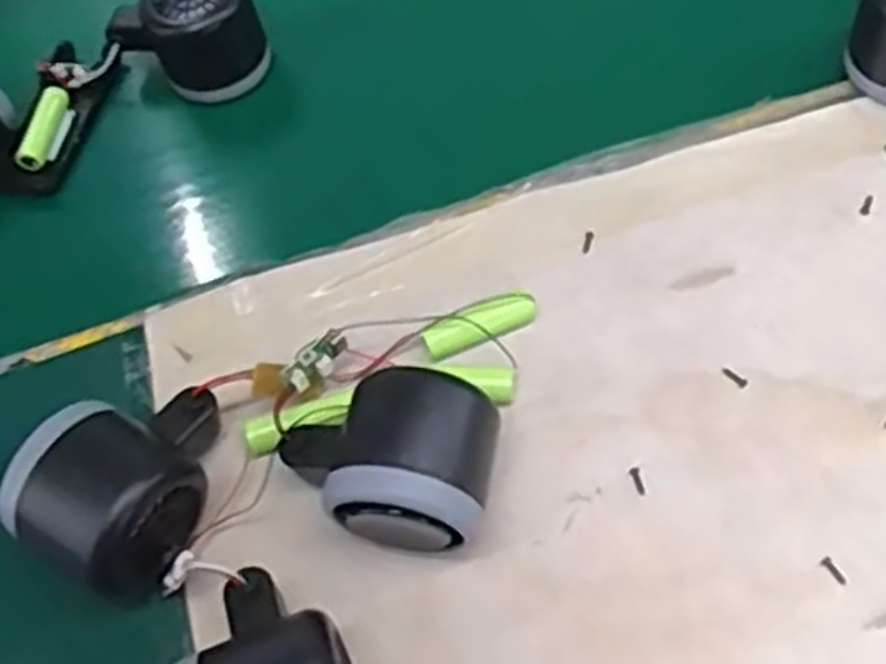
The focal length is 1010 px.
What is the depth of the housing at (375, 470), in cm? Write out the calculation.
Endpoints: (277, 449), (496, 449)
Actual span ~ 8.2 cm
Apparent span = 496 - 277 = 219 px
Distance = focal length * actual span / apparent span = 1010 * 8.2 / 219 = 37.8 cm
